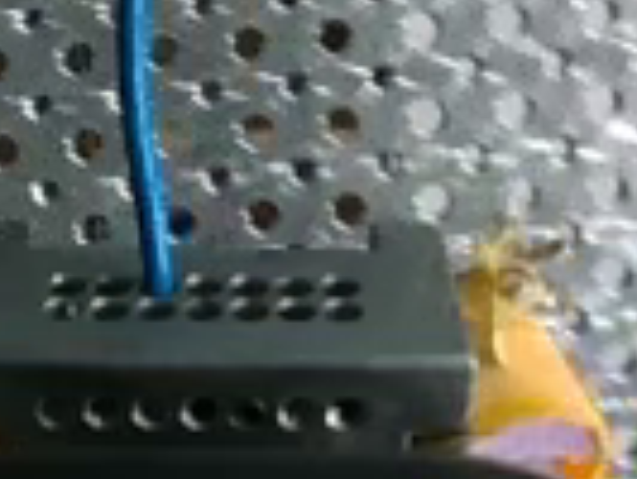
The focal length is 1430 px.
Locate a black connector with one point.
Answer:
(189, 304)

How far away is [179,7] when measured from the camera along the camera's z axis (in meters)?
0.328

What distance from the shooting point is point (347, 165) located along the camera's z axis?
335 millimetres

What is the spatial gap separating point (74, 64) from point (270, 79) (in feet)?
0.152

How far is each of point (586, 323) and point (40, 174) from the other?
13.3 cm

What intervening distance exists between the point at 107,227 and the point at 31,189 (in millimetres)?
20

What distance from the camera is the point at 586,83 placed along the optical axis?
0.336m

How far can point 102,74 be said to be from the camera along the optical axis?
329 mm

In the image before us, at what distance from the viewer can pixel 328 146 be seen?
0.334 meters

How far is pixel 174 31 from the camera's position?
329mm

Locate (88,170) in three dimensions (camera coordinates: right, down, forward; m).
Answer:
(-0.054, -0.016, 0.332)

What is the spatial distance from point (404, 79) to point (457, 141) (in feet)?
0.062

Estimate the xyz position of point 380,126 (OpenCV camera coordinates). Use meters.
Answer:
(0.014, -0.026, 0.334)

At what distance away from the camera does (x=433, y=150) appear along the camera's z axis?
0.335 meters

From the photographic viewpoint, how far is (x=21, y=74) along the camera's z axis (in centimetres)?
32.8
